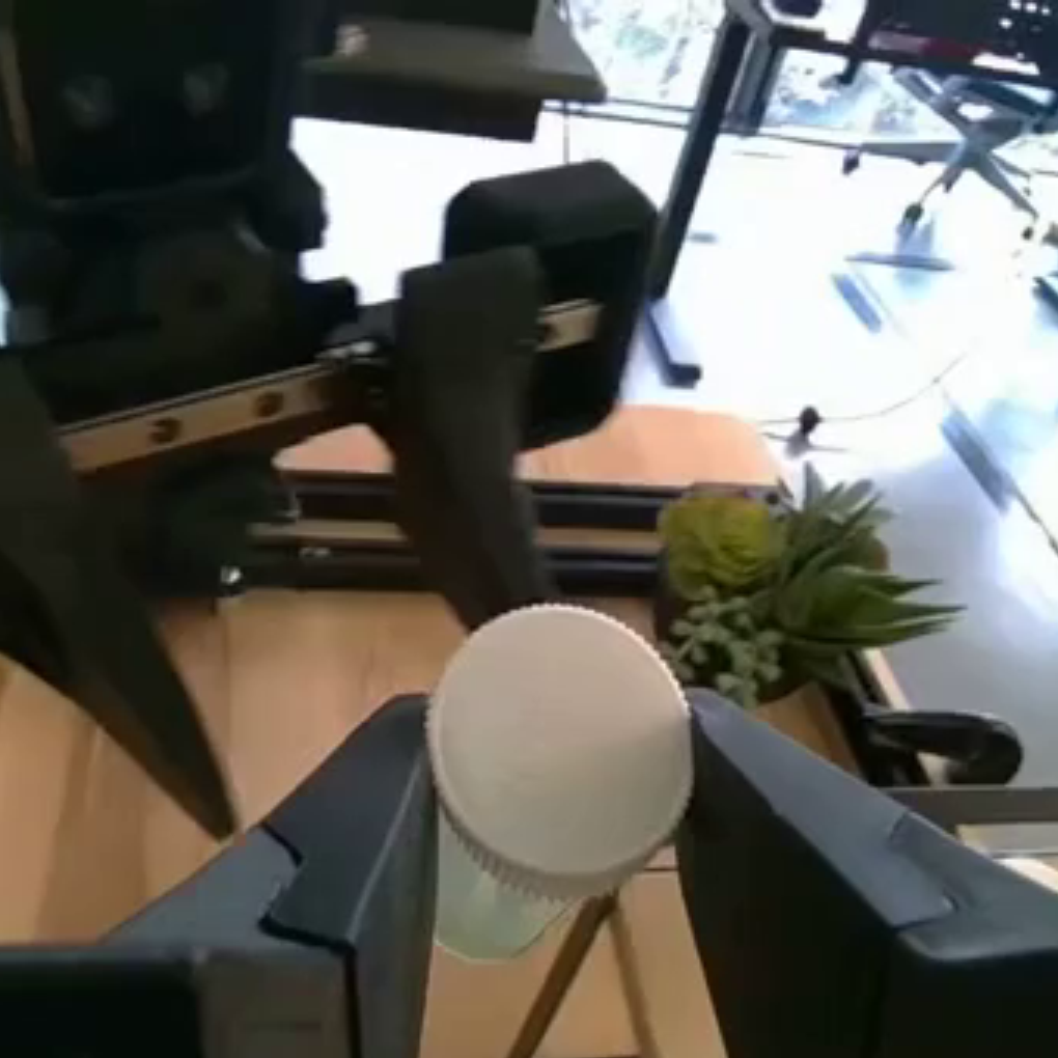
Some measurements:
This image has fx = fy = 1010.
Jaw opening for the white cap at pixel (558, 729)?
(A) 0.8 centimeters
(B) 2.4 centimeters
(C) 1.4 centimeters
(B) 2.4 centimeters

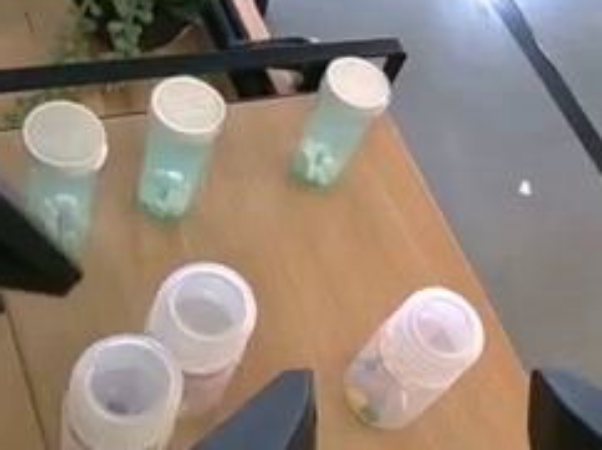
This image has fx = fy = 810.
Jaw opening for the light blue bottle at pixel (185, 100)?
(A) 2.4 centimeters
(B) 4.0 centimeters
(A) 2.4 centimeters

